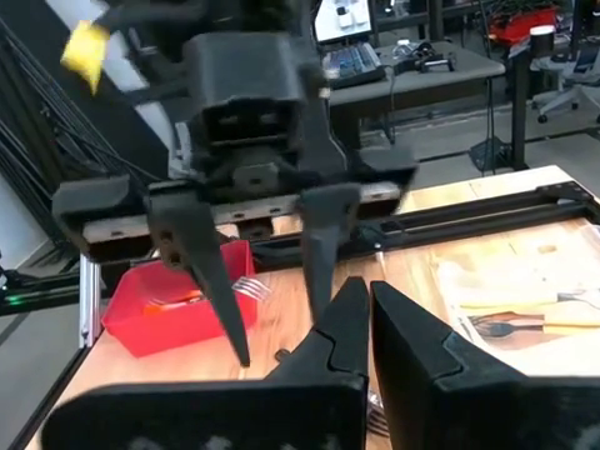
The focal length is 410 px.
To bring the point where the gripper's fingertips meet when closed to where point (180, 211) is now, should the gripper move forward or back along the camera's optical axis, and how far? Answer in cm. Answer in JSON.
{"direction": "forward", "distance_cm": 8.8}

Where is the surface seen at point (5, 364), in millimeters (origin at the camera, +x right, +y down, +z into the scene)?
(-1348, 642, 1980)

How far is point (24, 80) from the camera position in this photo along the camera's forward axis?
52.9 cm

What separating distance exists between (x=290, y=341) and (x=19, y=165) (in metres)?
2.689

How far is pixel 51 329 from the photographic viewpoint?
2.137 m

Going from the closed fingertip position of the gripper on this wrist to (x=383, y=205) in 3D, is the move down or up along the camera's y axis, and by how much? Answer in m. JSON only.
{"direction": "up", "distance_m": 0.030}

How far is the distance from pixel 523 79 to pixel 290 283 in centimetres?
233.8

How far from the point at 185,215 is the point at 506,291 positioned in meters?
0.367

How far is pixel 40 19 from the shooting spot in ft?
8.564

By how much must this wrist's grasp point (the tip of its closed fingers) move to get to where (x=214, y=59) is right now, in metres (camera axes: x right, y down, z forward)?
(-0.056, -0.087, 0.064)

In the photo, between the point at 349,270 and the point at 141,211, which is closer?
the point at 141,211

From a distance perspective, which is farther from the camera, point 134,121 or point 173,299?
point 134,121

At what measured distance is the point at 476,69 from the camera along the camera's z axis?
871 mm

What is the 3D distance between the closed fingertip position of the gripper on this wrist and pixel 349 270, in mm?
483

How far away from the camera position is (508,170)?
2.530m

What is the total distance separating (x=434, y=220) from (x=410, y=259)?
0.093m

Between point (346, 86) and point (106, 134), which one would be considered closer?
point (346, 86)

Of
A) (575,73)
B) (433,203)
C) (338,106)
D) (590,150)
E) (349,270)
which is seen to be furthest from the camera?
(575,73)

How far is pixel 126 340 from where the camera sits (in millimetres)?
520

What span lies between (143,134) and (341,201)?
3.130 m

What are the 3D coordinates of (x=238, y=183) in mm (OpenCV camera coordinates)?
(-31, -22, 213)

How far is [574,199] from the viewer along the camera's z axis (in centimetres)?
56.6

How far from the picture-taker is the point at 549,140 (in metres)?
2.782

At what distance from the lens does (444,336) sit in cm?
6.9

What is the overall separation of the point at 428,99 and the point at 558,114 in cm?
286.0

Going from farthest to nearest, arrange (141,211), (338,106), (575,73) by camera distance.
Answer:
1. (575,73)
2. (338,106)
3. (141,211)

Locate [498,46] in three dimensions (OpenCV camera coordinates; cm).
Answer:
(117.8, -106.0, 228.7)
